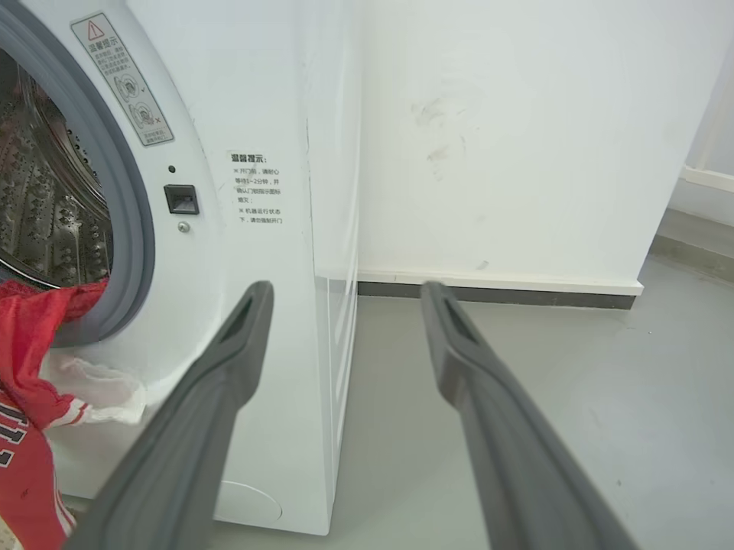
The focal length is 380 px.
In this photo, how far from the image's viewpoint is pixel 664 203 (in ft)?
2.778

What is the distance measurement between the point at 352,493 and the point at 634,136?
2.819 feet

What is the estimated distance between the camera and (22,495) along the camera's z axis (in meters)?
0.304

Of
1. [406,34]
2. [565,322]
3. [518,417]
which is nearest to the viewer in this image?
[518,417]

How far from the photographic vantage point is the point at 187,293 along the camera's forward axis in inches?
12.34

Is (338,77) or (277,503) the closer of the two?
(338,77)

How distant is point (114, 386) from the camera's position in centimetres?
37.2

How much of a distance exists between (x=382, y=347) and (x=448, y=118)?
50.7 cm

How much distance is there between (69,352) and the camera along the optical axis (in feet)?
1.201

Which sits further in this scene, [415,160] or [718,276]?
[718,276]

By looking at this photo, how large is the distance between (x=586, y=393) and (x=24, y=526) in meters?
0.864

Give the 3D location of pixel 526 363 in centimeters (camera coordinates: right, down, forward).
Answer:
(33.4, 18.7, 82.0)

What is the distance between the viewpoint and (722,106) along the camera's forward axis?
115.8 centimetres

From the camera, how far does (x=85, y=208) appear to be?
26.12 inches

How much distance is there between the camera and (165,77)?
223 mm

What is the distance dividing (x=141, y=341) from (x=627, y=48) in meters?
0.924

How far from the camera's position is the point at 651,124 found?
0.772m

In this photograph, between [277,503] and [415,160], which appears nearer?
[277,503]

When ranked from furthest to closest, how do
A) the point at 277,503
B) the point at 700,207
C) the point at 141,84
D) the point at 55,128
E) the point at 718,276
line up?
the point at 700,207
the point at 718,276
the point at 55,128
the point at 277,503
the point at 141,84

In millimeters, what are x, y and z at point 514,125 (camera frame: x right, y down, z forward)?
(301, -306, 785)

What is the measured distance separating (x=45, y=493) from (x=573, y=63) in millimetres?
1003

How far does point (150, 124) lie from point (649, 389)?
0.935 metres

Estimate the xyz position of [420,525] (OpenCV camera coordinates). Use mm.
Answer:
(75, 351, 530)
